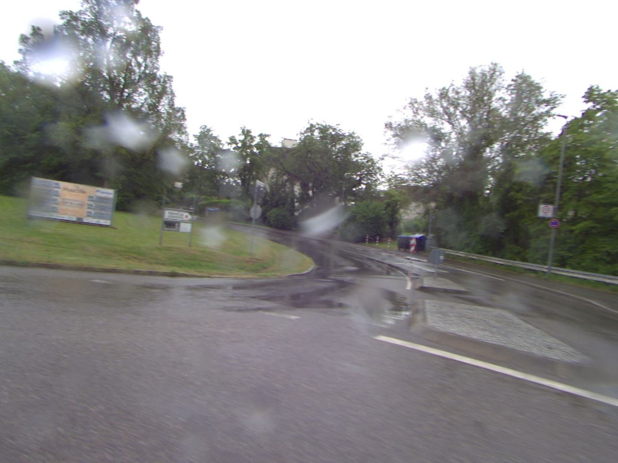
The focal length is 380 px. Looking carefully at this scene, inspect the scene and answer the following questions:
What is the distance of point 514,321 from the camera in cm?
775

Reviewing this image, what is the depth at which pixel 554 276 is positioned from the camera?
19.6 m

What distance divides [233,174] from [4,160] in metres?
33.0

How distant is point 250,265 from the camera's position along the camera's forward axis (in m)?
15.8

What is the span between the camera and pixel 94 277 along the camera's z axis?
8.38m

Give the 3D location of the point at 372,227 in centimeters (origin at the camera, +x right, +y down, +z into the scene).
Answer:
(671, -37, 4007)

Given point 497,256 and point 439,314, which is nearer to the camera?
point 439,314

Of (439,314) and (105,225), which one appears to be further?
(105,225)

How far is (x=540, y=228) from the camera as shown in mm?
22075

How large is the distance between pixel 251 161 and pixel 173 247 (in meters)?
54.0

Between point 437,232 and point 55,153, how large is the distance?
4257 cm

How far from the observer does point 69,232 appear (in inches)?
595

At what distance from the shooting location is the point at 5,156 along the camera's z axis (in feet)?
161

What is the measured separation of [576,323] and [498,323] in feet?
11.2

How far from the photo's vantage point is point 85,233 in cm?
1561

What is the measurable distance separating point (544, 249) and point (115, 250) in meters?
22.0

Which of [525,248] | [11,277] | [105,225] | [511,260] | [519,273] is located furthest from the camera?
[525,248]

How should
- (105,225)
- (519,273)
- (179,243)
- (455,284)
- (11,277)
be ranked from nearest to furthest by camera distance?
(11,277) < (455,284) < (179,243) < (105,225) < (519,273)

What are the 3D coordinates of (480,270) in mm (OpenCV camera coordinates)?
(9715, 2151, 21632)

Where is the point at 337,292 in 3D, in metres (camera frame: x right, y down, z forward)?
(0.76, 1.61, 10.39)

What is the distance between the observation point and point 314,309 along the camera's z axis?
7.80m

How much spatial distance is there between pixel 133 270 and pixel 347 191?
42.3 metres

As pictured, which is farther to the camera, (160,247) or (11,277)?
(160,247)
